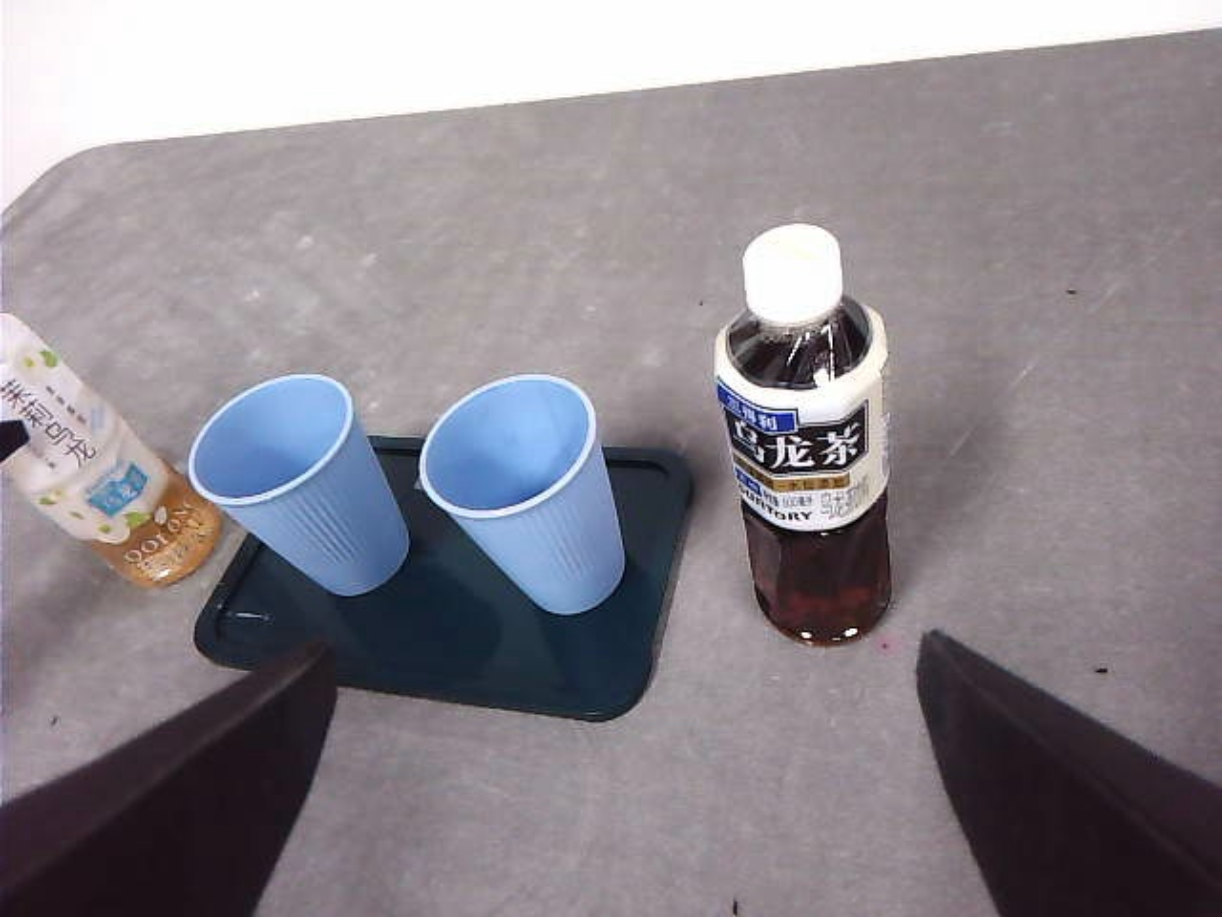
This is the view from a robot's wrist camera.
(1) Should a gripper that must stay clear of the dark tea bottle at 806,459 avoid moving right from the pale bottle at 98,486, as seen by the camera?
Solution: yes
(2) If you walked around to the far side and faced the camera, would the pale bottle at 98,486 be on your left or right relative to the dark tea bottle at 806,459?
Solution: right
